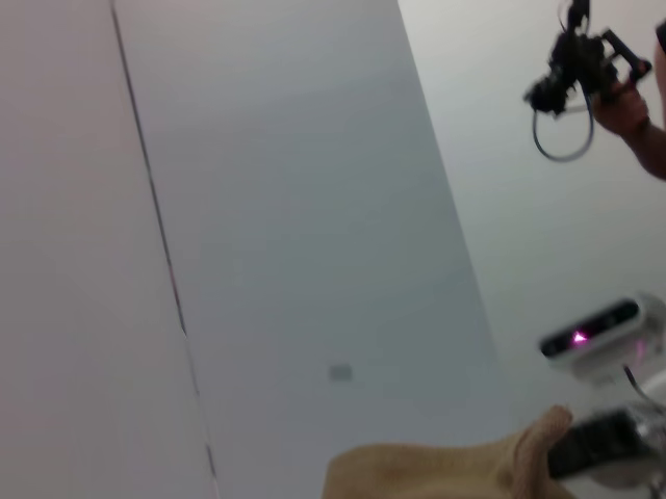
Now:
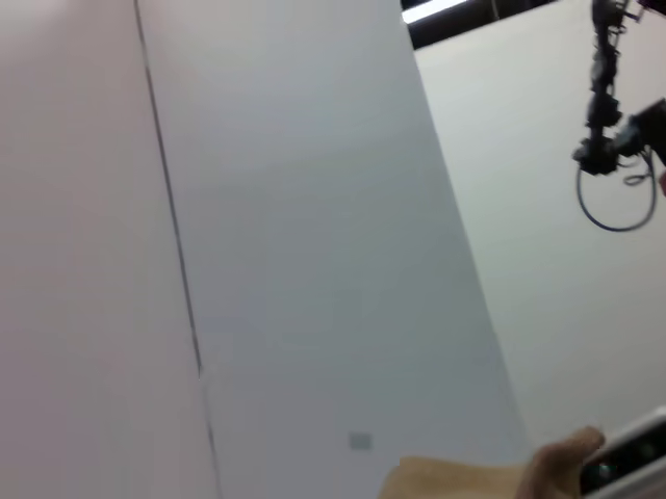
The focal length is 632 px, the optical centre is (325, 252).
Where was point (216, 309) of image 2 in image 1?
[198, 253]
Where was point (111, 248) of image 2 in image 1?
[88, 198]
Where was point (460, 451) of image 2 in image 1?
[444, 381]
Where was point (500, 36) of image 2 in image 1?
out of view
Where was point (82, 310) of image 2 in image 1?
[66, 265]
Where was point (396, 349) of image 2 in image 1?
[381, 287]
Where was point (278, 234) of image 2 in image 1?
[257, 175]
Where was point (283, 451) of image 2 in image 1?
[273, 389]
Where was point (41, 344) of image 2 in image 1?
[29, 303]
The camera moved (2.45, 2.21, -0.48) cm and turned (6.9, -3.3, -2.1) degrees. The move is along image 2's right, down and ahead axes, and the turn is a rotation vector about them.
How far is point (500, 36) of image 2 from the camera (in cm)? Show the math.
In image 1: out of view, so can't triangulate
Depth by eye ≈ 177.7 cm
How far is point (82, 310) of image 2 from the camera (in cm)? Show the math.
In image 1: (66, 265)
Lens distortion: small
Without the rotation = (66, 265) rotated by (-6.9, 3.3, 2.1) degrees = (104, 332)
Parallax in x = 104 − 82 = 22 px
Pixels from centre = 104 − 325 = -221 px
Depth = (focal length × move right − pixels from centre × move ahead) / parallax = (632 × 2.45 − (-221) × (-0.48)) / 22 = (1548.4 − 106.08) / 22 = 1442.32 / 22 = 65.6 cm
